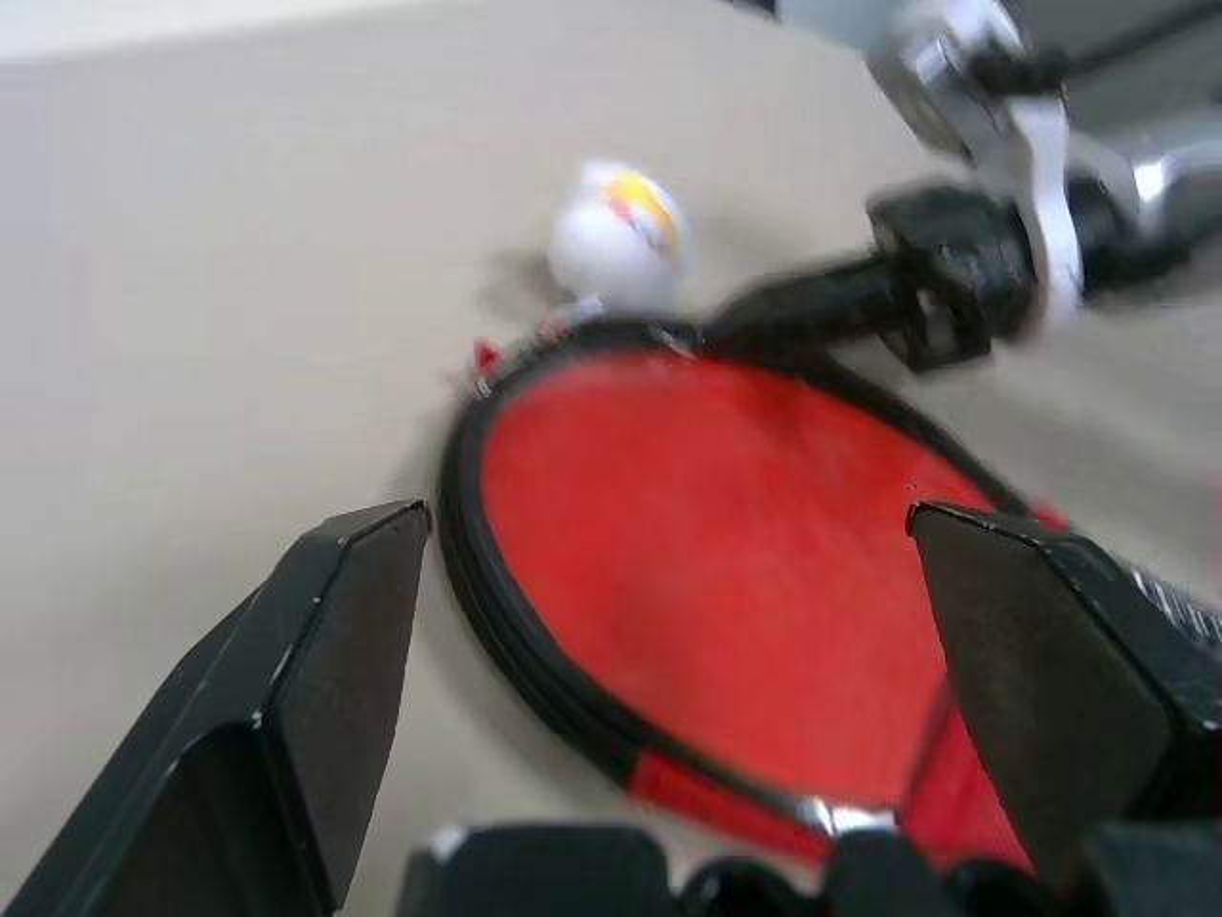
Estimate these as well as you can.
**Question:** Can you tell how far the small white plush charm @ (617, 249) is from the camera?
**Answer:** The depth is 27 centimeters.

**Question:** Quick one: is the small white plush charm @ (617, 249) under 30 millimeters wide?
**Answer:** no

